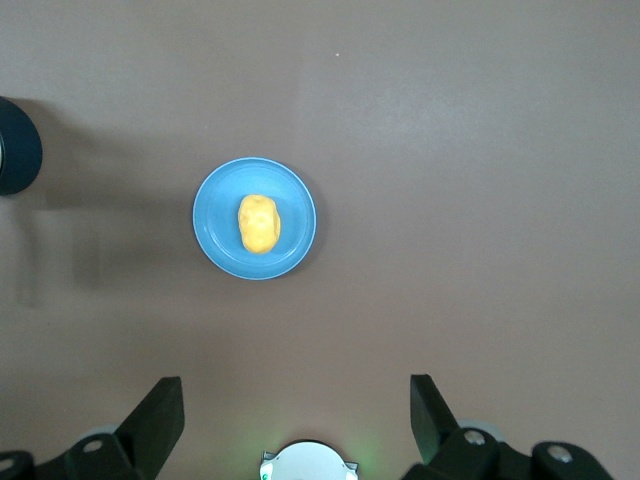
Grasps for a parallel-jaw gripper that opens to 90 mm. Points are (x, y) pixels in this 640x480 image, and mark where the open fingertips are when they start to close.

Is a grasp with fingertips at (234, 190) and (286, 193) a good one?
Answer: No

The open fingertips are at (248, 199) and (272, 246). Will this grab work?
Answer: No

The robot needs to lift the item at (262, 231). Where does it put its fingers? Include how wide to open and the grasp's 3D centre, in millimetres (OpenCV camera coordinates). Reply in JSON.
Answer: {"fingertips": [[235, 224], [287, 222]], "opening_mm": 84, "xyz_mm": [-98, -29, 615]}

